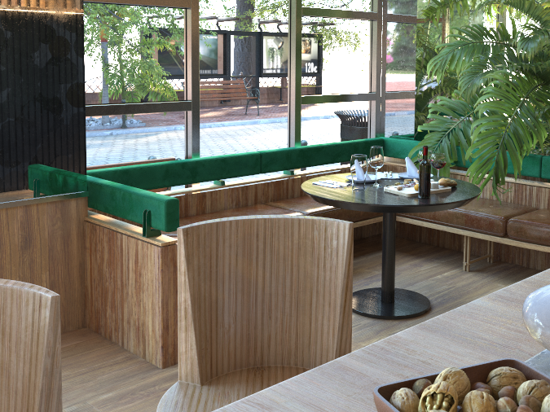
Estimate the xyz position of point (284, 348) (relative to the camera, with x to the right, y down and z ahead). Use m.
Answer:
(0.03, 0.38, 2.02)

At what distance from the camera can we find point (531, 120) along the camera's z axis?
516 centimetres

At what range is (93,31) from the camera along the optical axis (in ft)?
14.7

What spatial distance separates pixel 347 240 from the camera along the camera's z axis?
192 centimetres

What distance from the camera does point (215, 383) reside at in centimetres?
193

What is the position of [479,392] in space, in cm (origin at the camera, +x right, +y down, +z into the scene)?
(18, 16, 64)

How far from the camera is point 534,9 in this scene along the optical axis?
215 inches

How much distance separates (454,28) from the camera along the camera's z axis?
5.80 meters

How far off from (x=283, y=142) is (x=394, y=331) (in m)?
2.04

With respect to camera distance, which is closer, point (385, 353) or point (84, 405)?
point (385, 353)

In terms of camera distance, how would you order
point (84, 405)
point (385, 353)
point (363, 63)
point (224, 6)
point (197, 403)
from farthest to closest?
point (363, 63), point (224, 6), point (84, 405), point (197, 403), point (385, 353)

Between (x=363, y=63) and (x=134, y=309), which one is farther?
(x=363, y=63)

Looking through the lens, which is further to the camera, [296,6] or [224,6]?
[296,6]

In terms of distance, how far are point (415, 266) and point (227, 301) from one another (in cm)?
360

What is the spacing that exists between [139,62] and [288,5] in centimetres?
138

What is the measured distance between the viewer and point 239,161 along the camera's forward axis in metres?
5.16

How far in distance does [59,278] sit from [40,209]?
1.35 ft

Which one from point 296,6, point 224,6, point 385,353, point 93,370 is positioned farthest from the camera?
point 296,6

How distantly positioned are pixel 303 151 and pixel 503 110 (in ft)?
5.04

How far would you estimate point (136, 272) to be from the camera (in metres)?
3.82

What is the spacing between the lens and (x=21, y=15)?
376 cm

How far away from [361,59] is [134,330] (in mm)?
3260

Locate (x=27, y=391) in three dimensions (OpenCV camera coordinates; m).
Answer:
(-0.45, 0.34, 1.43)
